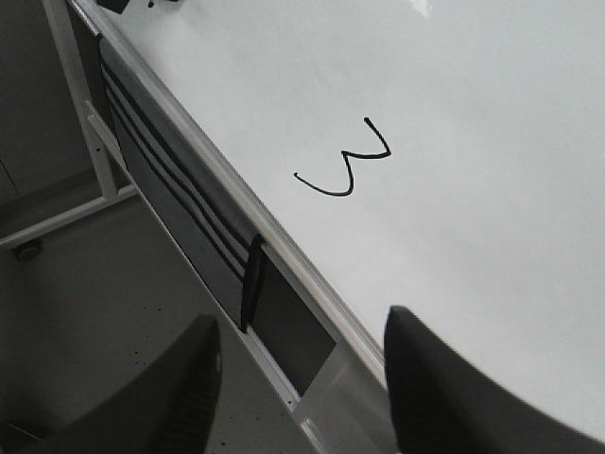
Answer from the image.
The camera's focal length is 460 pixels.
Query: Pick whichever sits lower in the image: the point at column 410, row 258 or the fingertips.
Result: The fingertips.
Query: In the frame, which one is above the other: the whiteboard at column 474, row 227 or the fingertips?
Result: The whiteboard at column 474, row 227.
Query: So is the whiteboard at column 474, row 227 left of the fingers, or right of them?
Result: Right.
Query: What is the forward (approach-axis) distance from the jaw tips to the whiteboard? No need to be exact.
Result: 7 in.
